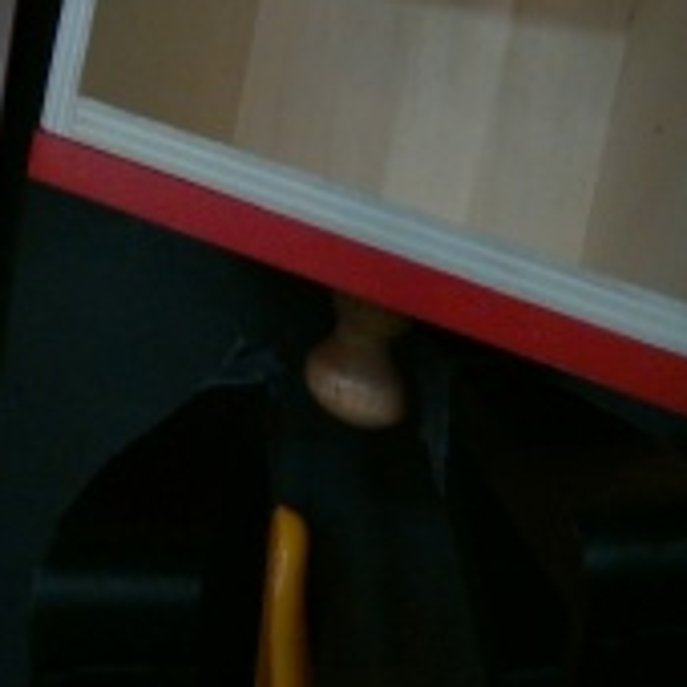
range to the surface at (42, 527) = 226 mm
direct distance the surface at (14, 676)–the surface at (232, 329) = 123 mm
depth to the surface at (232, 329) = 218 mm
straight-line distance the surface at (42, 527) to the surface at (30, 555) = 9 mm
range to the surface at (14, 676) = 229 mm
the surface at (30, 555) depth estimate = 226 mm
